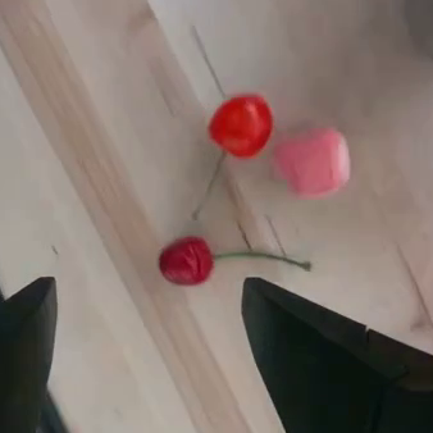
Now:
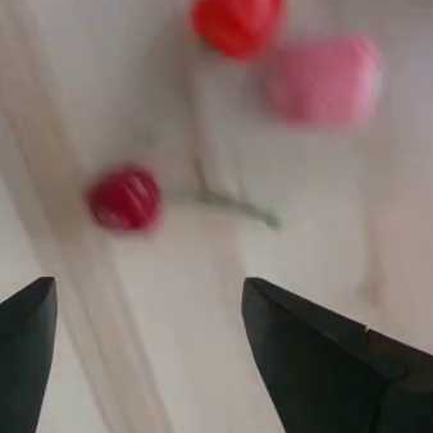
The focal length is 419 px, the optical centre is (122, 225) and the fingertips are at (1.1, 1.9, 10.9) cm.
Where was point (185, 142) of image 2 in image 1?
[231, 215]
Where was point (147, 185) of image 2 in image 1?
[200, 249]
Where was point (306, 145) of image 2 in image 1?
[319, 207]
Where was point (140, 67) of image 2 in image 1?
[188, 169]
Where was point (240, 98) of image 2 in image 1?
[263, 180]
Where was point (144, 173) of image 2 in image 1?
[196, 241]
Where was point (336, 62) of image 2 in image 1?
[312, 150]
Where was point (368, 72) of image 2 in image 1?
[338, 152]
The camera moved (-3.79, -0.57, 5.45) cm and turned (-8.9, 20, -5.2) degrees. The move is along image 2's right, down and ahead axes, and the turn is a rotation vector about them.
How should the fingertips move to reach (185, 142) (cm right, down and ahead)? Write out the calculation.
Match in image 1: (231, 215)
Lens distortion: small
Without the rotation = (231, 215) rotated by (8.9, -20, 5.2) degrees = (86, 153)
Parallax in x = 86 - 185 = -99 px
Pixels from centre = 86 - 122 = -36 px
Depth = (focal length · move right - pixels from centre · move ahead) / parallax = (419 · (-3.79) - (-36) · 5.45) / (-99) = (-1588.01 - (-196.2)) / (-99) = -1391.81 / (-99) = 14.1 cm
Right of the camera = (x - centre x) · depth / focal length = (185 - 122) · 14.1 / 419 = 2.1 cm
Down from the camera = (y - centre y) · depth / focal length = (142 - 225) · 14.1 / 419 = -2.8 cm
Offset = (right, down, depth) - fingertips = (2.1, -2.8, 14.1) - (1.1, 1.9, 10.9) = (1.0, -4.7, 3.2) cm
Would the fingertips close on that exact spot? no
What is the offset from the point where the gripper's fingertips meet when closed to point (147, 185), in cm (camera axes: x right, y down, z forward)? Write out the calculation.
Match in image 1: (200, 249)
Lens distortion: small
Without the rotation = (200, 249) rotated by (8.9, -20, 5.2) degrees = (53, 183)
Parallax in x = 53 - 147 = -94 px
Pixels from centre = 53 - 122 = -69 px
Depth = (focal length · move right - pixels from centre · move ahead) / parallax = (419 · (-3.79) - (-69) · 5.45) / (-94) = (-1588.01 - (-376.05)) / (-94) = -1211.96 / (-94) = 12.9 cm
Right of the camera = (x - centre x) · depth / focal length = (147 - 122) · 12.9 / 419 = 0.8 cm
Down from the camera = (y - centre y) · depth / focal length = (185 - 225) · 12.9 / 419 = -1.2 cm
Offset = (right, down, depth) - fingertips = (0.8, -1.2, 12.9) - (1.1, 1.9, 10.9) = (-0.3, -3.1, 2.0) cm
Would the fingertips close on that exact spot? no
